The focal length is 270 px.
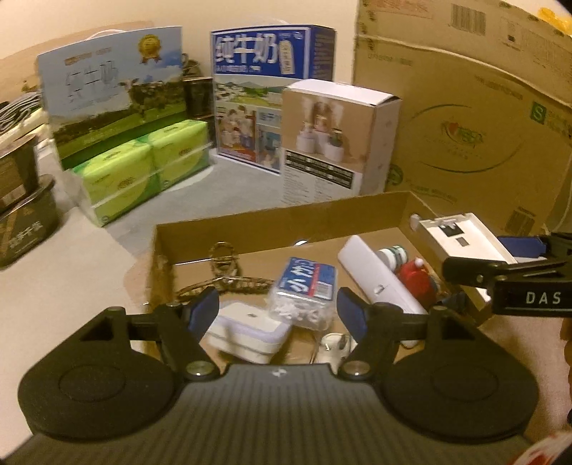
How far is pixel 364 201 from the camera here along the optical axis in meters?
0.326

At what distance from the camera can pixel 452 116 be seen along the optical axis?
0.312 meters

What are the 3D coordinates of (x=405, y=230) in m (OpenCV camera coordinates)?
(0.186, 0.006, 0.360)

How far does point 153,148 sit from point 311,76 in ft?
0.912

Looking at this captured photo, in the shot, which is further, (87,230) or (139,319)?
(87,230)

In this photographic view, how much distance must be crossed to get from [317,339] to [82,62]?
490 millimetres

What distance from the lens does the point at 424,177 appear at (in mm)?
392

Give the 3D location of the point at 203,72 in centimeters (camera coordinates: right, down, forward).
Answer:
(-40.1, -81.9, 121.2)

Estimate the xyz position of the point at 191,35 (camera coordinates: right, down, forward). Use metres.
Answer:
(-0.486, -1.056, 1.141)

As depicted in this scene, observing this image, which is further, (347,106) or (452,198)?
(452,198)

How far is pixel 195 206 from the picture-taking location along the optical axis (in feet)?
1.349

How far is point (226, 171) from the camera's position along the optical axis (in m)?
0.506

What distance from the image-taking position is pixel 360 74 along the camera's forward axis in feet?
1.195

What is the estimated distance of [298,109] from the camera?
1.063ft

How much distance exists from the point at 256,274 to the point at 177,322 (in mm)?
218

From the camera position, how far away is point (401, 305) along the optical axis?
23.0 cm

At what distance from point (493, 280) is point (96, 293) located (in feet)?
1.233

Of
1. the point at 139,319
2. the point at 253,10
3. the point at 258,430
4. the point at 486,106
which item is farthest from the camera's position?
the point at 253,10

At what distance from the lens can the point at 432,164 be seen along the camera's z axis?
37.2cm

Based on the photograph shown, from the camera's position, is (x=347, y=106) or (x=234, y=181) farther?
(x=234, y=181)

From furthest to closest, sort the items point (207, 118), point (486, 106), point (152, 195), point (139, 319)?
point (207, 118), point (152, 195), point (486, 106), point (139, 319)

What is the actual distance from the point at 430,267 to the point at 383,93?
240 millimetres

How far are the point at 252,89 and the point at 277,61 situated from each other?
3.05 inches
